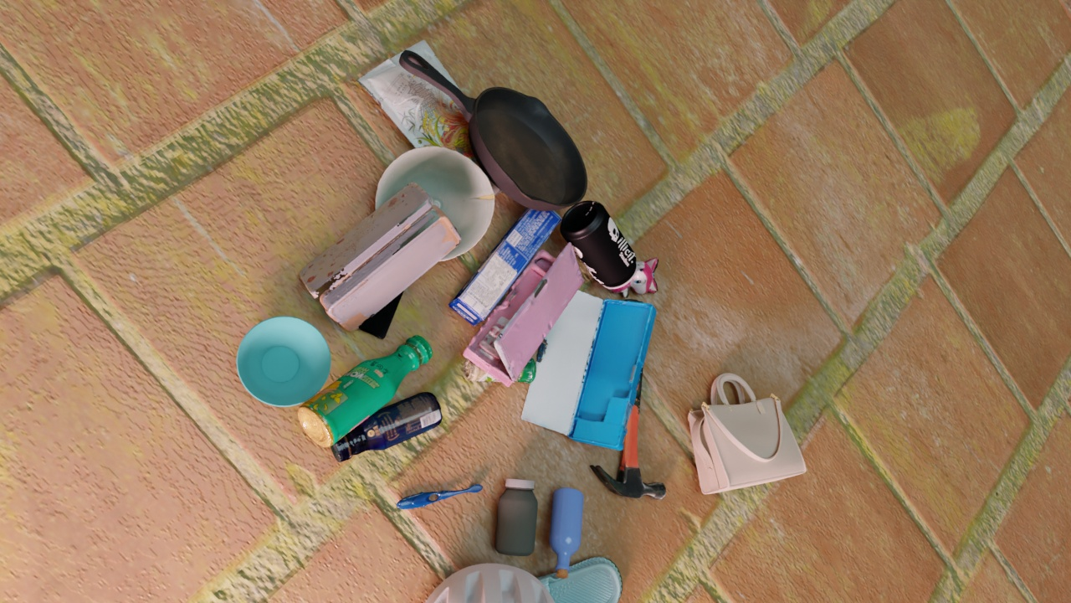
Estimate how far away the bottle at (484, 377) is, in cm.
118.7
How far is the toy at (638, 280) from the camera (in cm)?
132.3
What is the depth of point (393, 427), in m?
1.061
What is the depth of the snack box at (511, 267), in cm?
121.3
